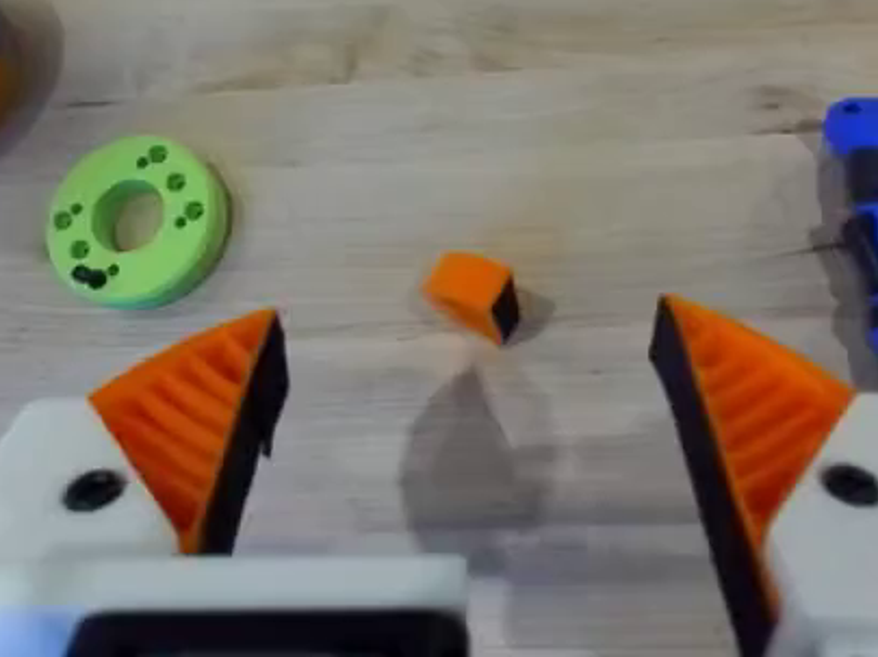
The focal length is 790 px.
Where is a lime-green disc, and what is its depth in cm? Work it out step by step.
Location: (148, 276)
Opposite edges: (72, 289), (201, 160)
Size in pixels = sqrt((201 - 72)**2 + (289 - 160)**2) = 182 px
Actual size ~ 8.9 cm
Depth = focal length * actual size / size in pixels = 790 * 8.9 / 182 = 38.6 cm
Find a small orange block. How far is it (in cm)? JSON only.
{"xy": [471, 287], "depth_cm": 30.3}
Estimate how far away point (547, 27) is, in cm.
41.5
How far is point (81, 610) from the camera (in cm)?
9.5
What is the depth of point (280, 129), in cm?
41.9
